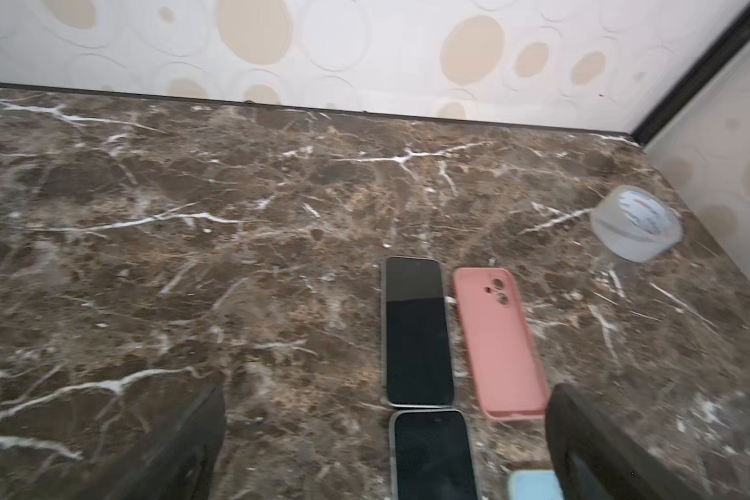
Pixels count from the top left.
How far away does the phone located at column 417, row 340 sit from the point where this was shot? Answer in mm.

327

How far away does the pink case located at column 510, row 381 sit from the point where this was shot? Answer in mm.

325

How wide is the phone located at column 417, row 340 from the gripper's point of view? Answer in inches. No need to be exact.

3

